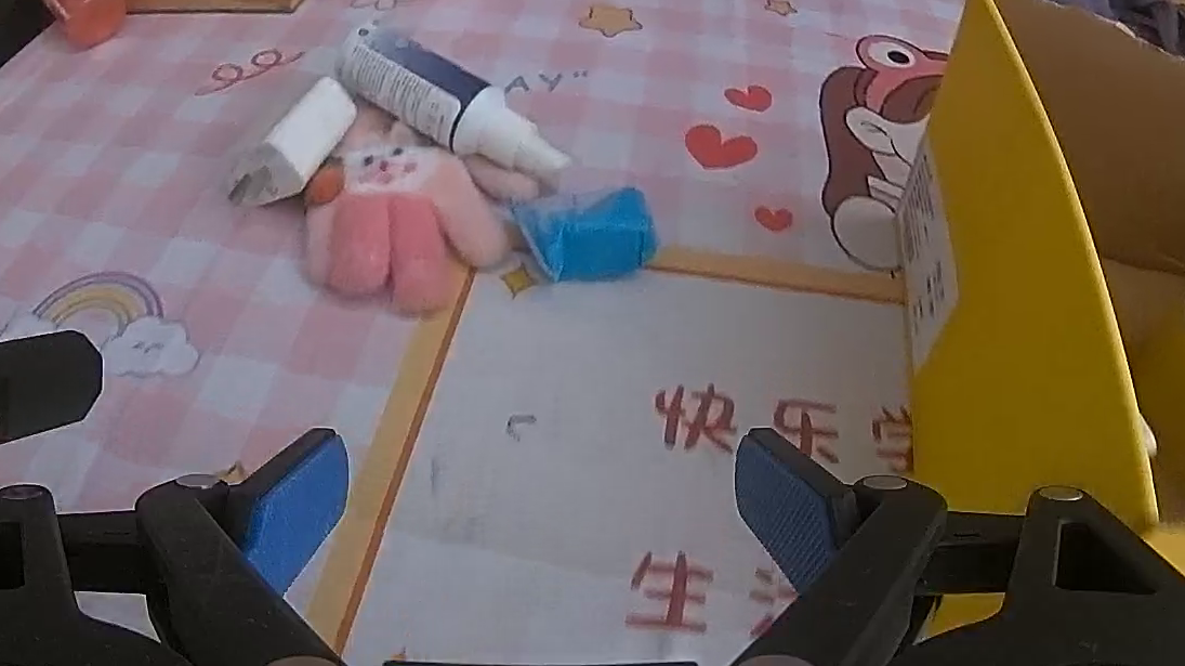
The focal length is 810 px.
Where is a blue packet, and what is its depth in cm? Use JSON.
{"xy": [578, 234], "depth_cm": 29.7}
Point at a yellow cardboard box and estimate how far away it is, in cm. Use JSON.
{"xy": [1071, 224], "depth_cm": 16.1}
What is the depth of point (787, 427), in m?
0.26
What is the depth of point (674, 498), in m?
0.24
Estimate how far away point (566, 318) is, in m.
0.30
